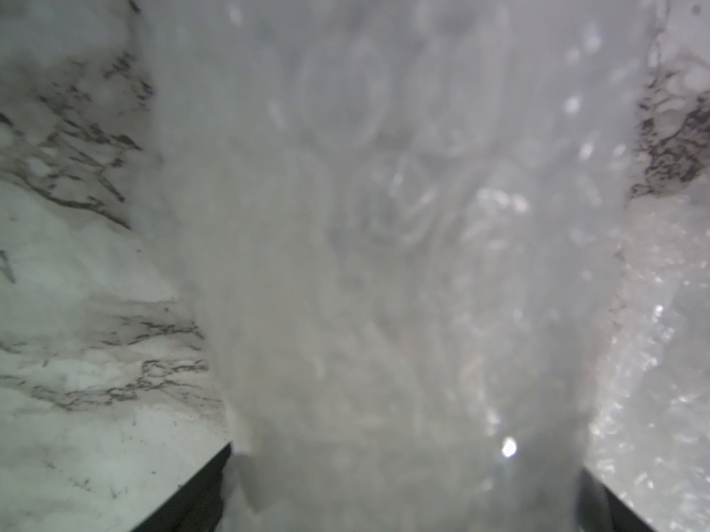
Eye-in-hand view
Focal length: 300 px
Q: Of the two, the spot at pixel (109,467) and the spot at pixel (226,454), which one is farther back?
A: The spot at pixel (109,467)
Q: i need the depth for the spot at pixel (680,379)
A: 11 cm
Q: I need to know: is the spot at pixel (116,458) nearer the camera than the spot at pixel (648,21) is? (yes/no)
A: No
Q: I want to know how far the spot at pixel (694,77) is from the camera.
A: 8 cm
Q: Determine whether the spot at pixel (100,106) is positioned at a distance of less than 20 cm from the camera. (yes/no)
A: Yes
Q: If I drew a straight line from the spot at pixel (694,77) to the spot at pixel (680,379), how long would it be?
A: 11 cm
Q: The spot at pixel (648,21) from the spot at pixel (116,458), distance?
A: 24 cm
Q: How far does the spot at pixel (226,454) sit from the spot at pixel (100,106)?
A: 10 cm
